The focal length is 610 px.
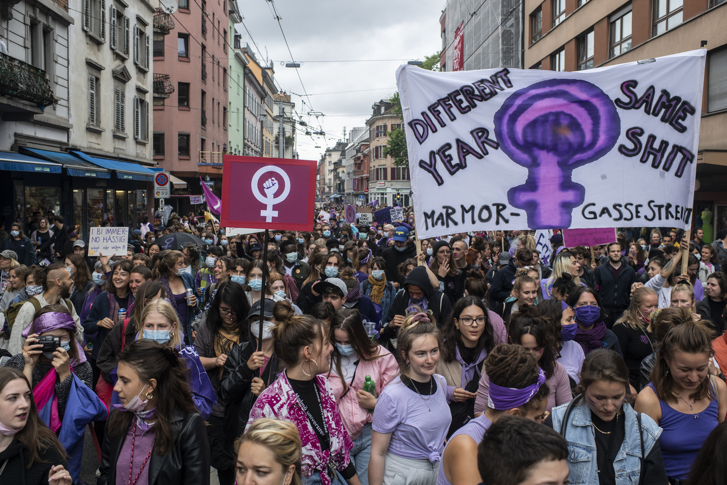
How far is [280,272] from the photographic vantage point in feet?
28.2

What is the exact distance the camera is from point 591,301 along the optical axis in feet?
16.7

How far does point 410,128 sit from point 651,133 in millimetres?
2538

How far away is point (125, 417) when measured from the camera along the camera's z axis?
3105 millimetres

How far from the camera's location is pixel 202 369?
166 inches

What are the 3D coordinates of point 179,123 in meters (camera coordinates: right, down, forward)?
(-12.05, -7.78, 39.75)

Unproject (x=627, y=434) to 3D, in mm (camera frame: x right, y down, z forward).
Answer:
(1328, 969, 3053)

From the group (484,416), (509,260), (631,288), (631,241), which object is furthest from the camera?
(631,241)

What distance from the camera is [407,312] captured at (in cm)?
612

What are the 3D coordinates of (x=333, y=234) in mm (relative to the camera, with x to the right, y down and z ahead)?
(-1052, -270, 20922)

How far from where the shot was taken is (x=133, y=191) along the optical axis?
93.9 ft

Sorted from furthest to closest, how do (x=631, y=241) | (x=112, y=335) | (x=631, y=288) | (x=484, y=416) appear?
(x=631, y=241)
(x=631, y=288)
(x=112, y=335)
(x=484, y=416)

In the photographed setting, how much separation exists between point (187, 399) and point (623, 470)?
2233 mm

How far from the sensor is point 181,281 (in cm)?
726

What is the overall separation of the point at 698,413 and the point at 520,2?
32354 mm

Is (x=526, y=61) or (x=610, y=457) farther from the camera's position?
(x=526, y=61)

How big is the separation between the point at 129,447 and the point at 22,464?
537mm

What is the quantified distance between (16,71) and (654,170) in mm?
14914

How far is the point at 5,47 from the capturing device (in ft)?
50.0

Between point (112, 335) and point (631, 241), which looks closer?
point (112, 335)

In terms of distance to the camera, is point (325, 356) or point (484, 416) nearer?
point (484, 416)

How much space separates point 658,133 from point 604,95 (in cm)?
69

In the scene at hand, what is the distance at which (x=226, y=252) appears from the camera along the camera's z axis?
536 inches
